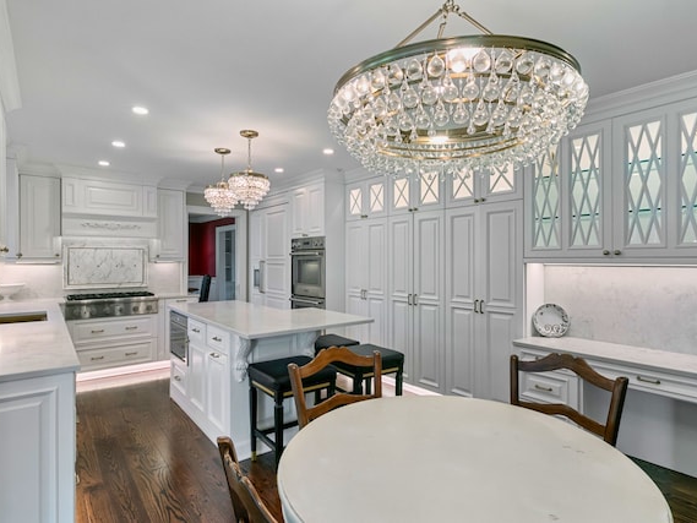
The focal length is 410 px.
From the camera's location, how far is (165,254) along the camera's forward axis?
18.9ft

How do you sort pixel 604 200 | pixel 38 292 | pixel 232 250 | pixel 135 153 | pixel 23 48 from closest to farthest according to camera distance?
1. pixel 23 48
2. pixel 604 200
3. pixel 135 153
4. pixel 38 292
5. pixel 232 250

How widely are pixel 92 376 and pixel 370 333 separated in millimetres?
3242

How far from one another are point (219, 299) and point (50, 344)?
22.4 ft

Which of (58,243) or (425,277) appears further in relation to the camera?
(58,243)

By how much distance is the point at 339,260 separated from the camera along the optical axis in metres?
4.97

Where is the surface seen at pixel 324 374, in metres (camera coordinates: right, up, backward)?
(-0.15, -0.70, -2.54)

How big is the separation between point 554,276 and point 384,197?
1.96 m

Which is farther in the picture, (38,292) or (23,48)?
(38,292)

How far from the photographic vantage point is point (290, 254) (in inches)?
221

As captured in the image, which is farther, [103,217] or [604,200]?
[103,217]

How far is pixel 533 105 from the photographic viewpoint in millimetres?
1331

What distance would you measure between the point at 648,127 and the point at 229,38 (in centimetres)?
253

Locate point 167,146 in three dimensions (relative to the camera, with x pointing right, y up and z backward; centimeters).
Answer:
(-175, 112, -403)

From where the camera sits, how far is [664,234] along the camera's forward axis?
2.36m

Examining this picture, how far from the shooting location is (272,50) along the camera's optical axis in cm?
219

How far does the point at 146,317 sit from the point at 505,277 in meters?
4.37

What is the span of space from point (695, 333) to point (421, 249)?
2.16 m

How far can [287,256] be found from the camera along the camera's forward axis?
5.73 m

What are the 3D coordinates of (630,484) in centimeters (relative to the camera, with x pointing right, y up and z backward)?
(75, -60, -106)

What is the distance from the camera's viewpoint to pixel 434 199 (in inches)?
152

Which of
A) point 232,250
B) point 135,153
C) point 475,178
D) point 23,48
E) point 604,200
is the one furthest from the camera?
point 232,250

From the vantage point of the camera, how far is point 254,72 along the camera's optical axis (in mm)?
2441
